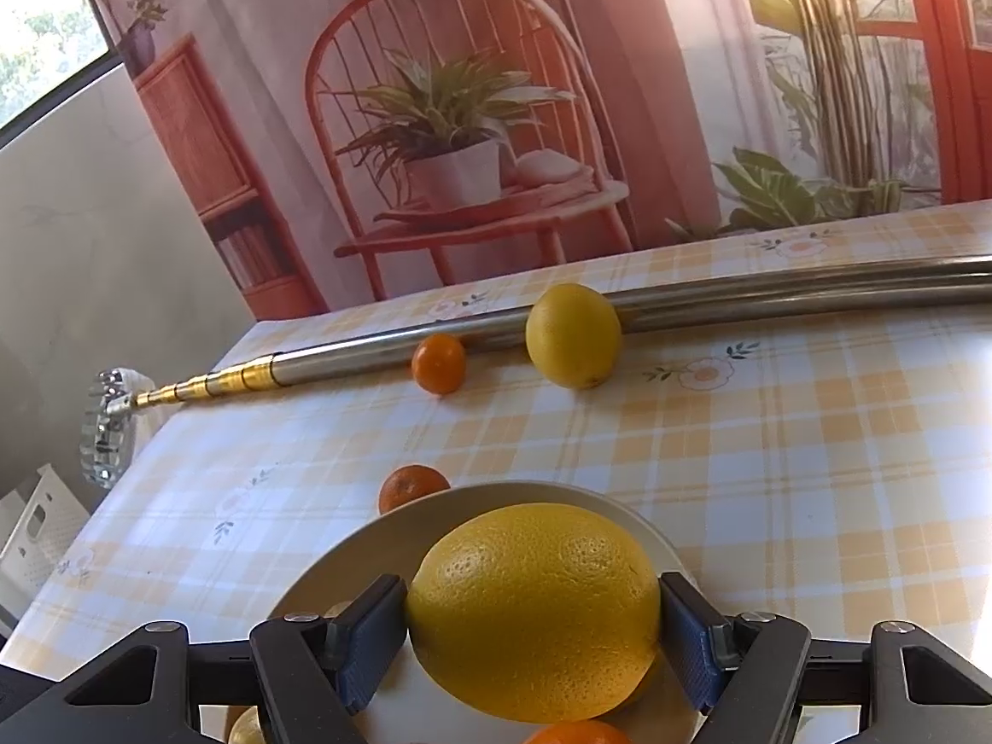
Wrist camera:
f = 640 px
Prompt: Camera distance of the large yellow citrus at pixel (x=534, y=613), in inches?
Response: 4 in

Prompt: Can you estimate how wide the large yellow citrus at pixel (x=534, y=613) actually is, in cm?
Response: 5 cm

